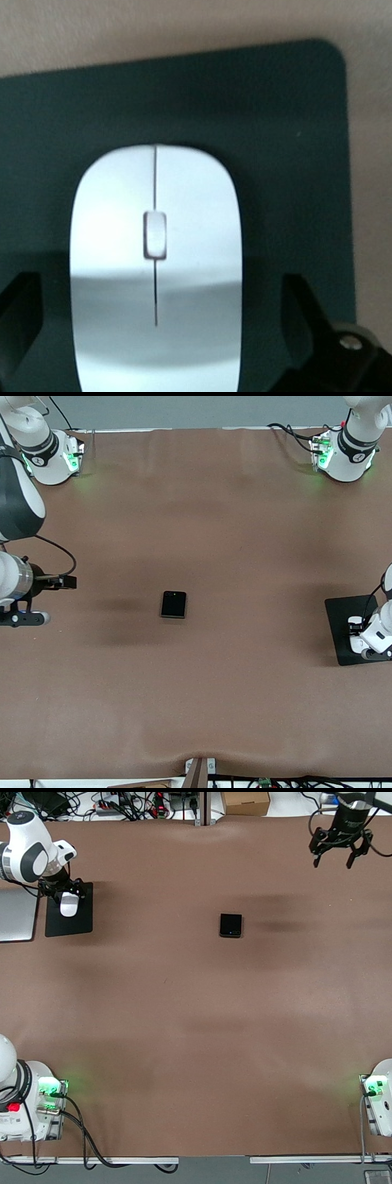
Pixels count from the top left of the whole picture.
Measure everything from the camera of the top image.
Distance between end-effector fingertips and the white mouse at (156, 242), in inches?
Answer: 1.6 in
